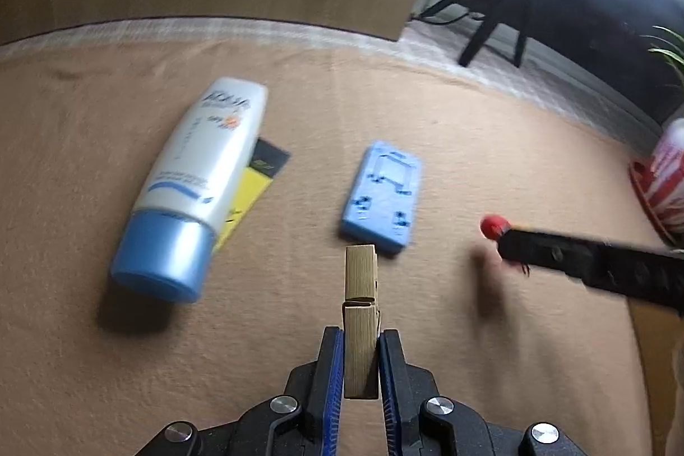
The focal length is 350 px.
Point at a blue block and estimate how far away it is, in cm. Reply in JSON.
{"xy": [379, 215], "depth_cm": 19.0}
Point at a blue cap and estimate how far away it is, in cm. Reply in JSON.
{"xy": [163, 252], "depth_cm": 12.1}
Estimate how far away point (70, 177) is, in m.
0.14
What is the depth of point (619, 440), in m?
0.18
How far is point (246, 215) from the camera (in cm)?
17.3
